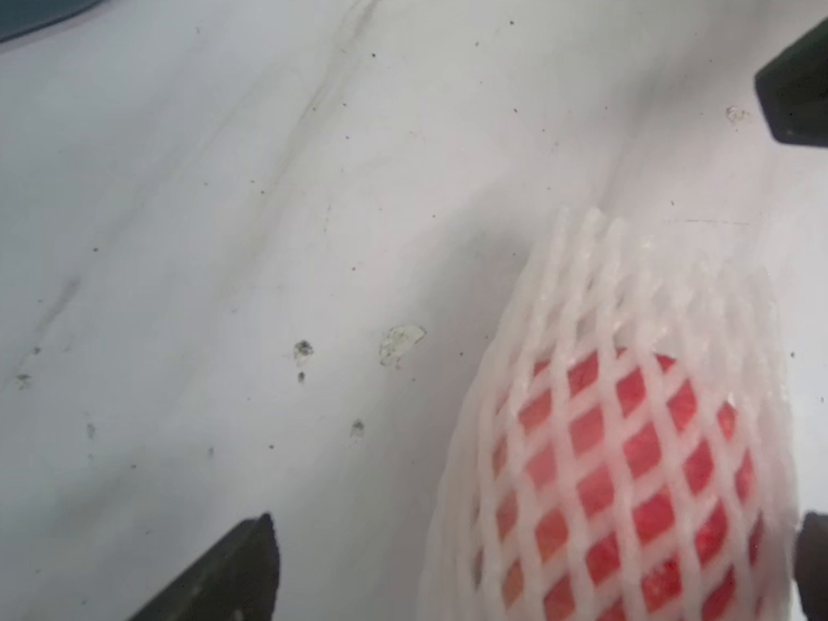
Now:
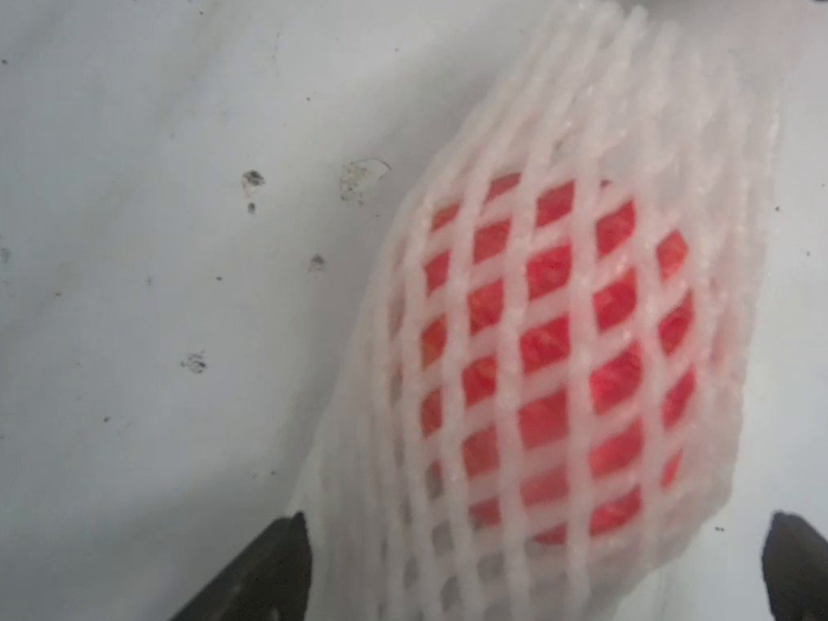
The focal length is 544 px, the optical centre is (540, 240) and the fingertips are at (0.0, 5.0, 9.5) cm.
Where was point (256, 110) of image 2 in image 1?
[308, 282]
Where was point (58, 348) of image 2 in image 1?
[132, 517]
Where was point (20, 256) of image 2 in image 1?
[103, 432]
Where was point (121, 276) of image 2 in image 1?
[187, 447]
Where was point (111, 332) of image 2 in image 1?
[178, 502]
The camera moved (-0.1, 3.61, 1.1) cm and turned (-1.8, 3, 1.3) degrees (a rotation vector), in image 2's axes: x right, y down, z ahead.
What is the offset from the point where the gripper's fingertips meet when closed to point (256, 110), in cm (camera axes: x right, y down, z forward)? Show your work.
Match in image 1: (308, 282)
Lens distortion: small
Corrected for the turn = (308, 282) rotated by (1.8, -3, -1.3) degrees = (275, 271)
Disparity in y = 271 - 110 = 161 px
Pixels from centre = 271 - 240 = 31 px
Depth = (focal length × move down - pixels from centre × move ahead) / disparity = (544 × 3.61 - 31 × 1.1) / 161 = (1963.84 - 34.1) / 161 = 1929.74 / 161 = 12.0 cm
Right of the camera ≈ -6.3 cm
Down from the camera ≈ -2.7 cm
Offset = (right, down, depth) - fingertips = (-6.3, -2.7, 12.0) - (0.0, 5.0, 9.5) = (-6.3, -7.7, 2.5) cm
Would closing now pinch that exact spot? no
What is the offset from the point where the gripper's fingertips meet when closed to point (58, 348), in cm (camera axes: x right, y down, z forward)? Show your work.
Match in image 1: (132, 517)
Lens distortion: small
Corrected for the turn = (132, 517) rotated by (1.8, -3, -1.3) degrees = (99, 516)
Disparity in y = 516 - 348 = 168 px
Pixels from centre = 516 - 240 = 276 px
Depth = (focal length × move down - pixels from centre × move ahead) / disparity = (544 × 3.61 - 276 × 1.1) / 168 = (1963.84 - 303.6) / 168 = 1660.24 / 168 = 9.9 cm
Right of the camera ≈ -8.8 cm
Down from the camera ≈ 1.8 cm
Offset = (right, down, depth) - fingertips = (-8.8, 1.8, 9.9) - (0.0, 5.0, 9.5) = (-8.8, -3.2, 0.4) cm
Would closing now pinch that exact spot? no
